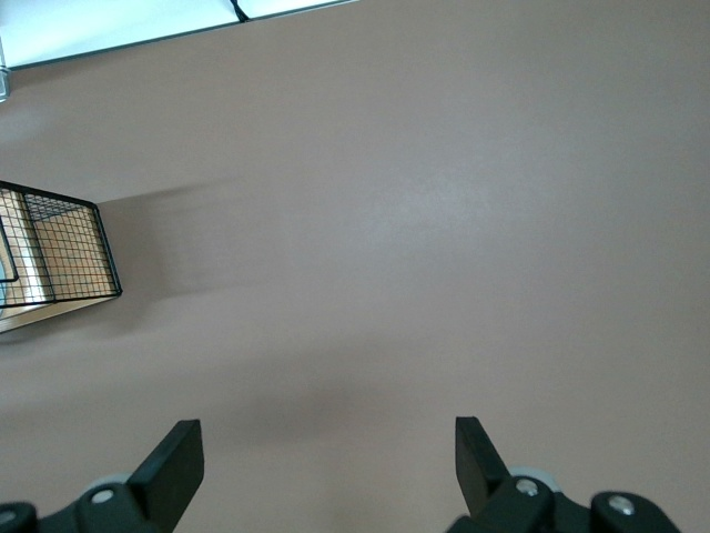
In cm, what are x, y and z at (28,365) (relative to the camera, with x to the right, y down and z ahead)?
(-55.2, 16.3, 71.2)

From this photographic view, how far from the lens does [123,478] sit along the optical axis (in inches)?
27.76

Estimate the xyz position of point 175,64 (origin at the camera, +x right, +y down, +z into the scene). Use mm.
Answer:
(-293, -327, 685)

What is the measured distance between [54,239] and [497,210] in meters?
0.639

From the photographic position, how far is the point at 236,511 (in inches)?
27.32

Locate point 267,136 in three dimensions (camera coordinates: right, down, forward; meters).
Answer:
(-0.142, -0.209, 0.677)

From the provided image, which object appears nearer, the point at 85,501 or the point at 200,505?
the point at 85,501

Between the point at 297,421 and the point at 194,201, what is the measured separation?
389 millimetres

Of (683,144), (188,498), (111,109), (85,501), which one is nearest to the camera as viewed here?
(85,501)

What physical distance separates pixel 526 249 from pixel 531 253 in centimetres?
1.1

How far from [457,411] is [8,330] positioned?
722 mm

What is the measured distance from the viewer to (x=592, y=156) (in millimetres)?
646

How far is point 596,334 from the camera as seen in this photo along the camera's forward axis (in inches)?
25.65

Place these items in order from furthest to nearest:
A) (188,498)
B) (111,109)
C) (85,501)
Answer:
(111,109), (188,498), (85,501)

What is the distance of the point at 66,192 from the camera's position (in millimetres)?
700

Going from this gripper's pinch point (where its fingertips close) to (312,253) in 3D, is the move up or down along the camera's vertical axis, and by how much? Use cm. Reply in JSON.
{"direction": "up", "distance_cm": 8.3}

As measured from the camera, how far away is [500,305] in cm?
66.0

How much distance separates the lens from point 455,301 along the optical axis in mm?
664

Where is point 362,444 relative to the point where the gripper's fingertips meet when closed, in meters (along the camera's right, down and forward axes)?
(0.018, 0.220, 0.515)

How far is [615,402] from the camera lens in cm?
65.2

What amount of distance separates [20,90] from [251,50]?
0.392 m

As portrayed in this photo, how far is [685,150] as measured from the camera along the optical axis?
0.637m

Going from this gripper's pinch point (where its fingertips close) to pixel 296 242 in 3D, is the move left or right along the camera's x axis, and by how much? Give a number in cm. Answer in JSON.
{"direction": "left", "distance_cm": 8.5}

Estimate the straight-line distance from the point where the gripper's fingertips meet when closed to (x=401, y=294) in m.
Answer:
0.512

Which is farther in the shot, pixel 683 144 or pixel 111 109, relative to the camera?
pixel 111 109

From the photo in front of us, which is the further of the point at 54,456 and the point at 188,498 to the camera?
the point at 54,456

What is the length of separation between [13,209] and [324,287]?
42.1 cm
